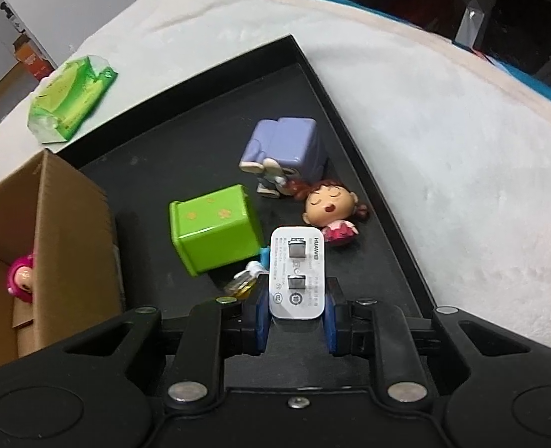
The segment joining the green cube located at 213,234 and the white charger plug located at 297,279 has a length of 11 centimetres.
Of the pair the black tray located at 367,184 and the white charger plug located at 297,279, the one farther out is the black tray.
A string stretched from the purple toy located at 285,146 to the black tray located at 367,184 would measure 6 centimetres.
